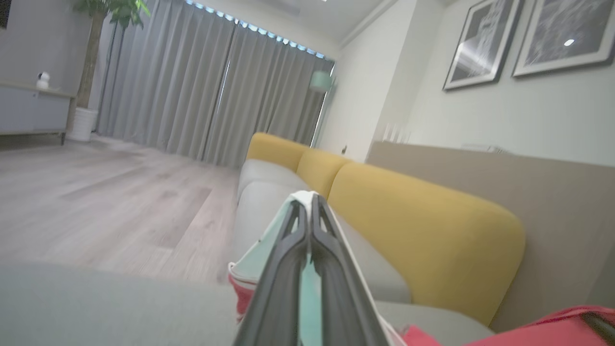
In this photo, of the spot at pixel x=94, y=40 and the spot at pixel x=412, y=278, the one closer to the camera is the spot at pixel x=412, y=278.
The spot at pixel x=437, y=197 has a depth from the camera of 86 centimetres.
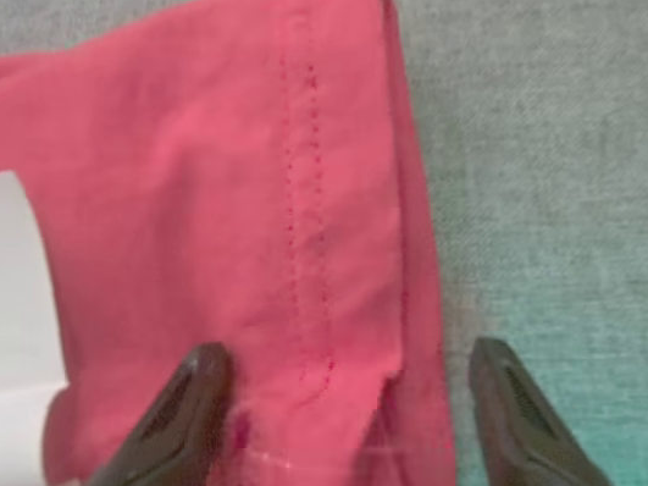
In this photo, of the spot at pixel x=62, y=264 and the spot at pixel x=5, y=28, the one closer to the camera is the spot at pixel x=62, y=264.
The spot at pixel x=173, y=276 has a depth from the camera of 10 centimetres.
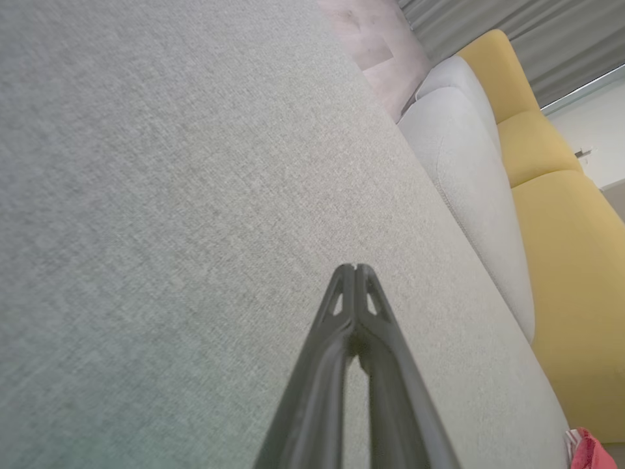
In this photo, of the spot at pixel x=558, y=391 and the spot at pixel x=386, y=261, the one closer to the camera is the spot at pixel x=386, y=261.
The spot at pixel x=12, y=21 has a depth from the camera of 13 centimetres.
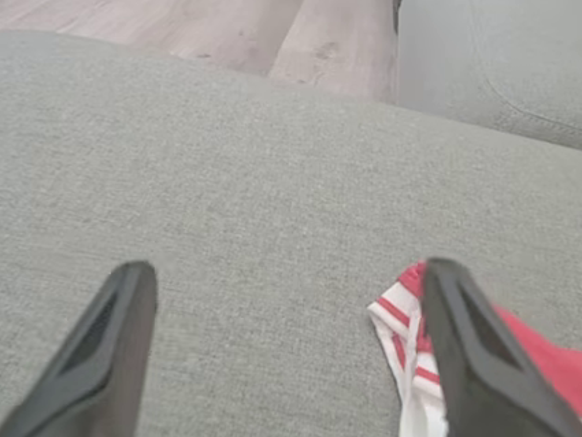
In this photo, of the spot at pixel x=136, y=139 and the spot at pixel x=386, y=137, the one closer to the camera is the spot at pixel x=136, y=139.
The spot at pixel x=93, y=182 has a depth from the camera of 33 centimetres.
